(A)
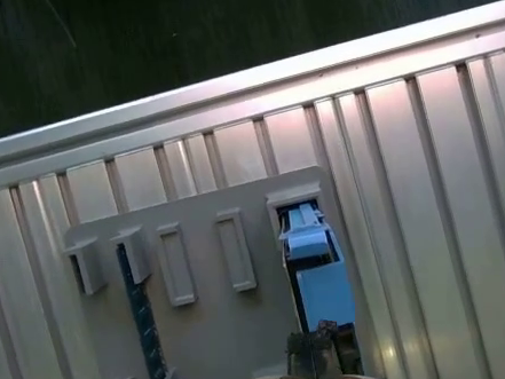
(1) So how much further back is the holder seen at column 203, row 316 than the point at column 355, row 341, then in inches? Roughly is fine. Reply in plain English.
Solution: The front-to-back separation from the point at column 355, row 341 back to the holder seen at column 203, row 316 is 6 in.
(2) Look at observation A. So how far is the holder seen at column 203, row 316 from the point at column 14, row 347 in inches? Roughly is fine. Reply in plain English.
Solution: Taking depth into account, the holder seen at column 203, row 316 and the point at column 14, row 347 are 6 in apart.
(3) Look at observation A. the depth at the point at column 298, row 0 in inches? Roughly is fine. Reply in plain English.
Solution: The point at column 298, row 0 has a depth from the camera of 44 in.
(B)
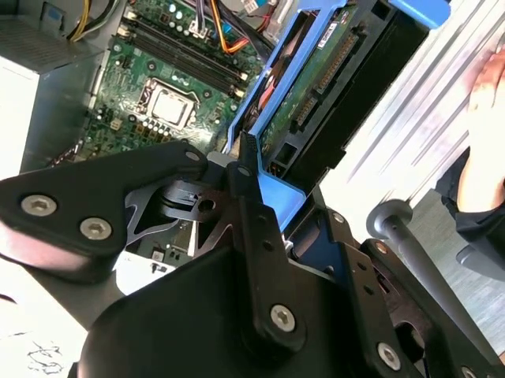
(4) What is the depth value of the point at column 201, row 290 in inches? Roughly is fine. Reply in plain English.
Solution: The range from the camera to the point at column 201, row 290 is 3 in.
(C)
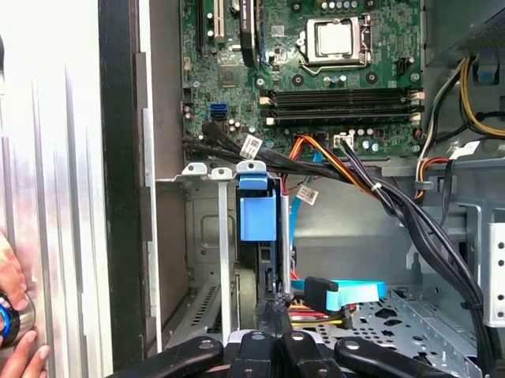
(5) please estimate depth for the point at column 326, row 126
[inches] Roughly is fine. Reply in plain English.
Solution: The point at column 326, row 126 has a depth from the camera of 12 in.
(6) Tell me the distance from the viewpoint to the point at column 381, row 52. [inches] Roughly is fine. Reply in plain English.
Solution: The z-distance from the camera to the point at column 381, row 52 is 12 in.
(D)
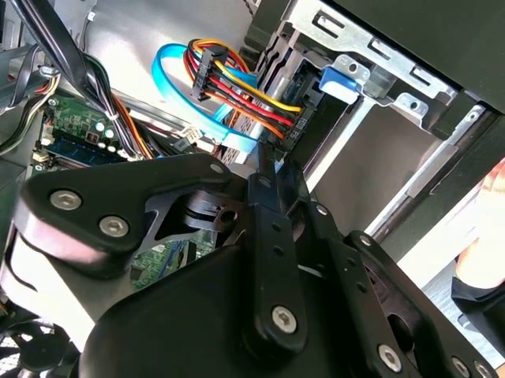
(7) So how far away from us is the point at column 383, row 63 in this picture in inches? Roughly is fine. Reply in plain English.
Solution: The scene depth at the point at column 383, row 63 is 5 in.
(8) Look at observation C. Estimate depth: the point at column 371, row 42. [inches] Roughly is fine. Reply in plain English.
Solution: The camera is separated from the point at column 371, row 42 by 12 in.
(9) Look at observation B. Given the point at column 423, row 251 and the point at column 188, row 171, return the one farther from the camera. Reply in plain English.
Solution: Comparing the point at column 188, row 171 and the point at column 423, row 251, the more distant object is the point at column 423, row 251.
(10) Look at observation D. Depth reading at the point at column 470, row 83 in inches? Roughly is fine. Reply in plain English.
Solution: Looking through the camera, the point at column 470, row 83 is about 5 in away.
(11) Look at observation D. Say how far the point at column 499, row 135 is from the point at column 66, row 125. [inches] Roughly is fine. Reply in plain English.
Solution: The point at column 66, row 125 lies at a distance from the point at column 499, row 135 of about 13 in.
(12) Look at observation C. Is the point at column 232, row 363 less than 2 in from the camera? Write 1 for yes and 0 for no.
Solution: 0
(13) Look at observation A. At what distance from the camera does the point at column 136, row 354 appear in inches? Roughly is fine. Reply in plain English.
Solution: The point at column 136, row 354 has a depth from the camera of 14 in.
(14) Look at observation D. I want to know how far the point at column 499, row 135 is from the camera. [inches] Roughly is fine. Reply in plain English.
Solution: The range from the camera to the point at column 499, row 135 is 5 in.
